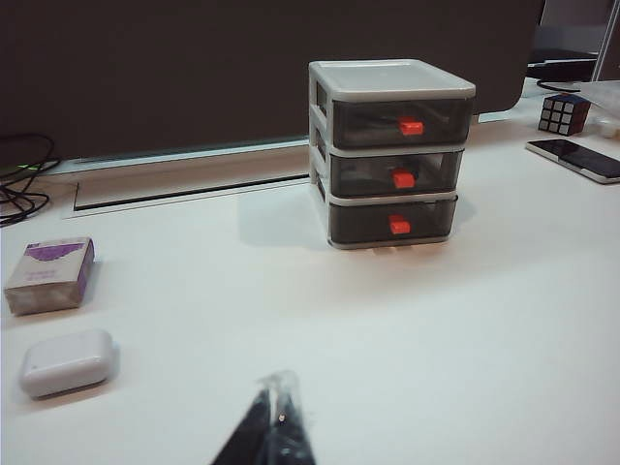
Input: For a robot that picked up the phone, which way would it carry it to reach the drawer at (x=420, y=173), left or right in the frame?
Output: left
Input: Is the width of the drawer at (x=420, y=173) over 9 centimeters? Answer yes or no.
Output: No.
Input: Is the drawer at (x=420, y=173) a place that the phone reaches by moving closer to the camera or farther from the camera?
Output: closer
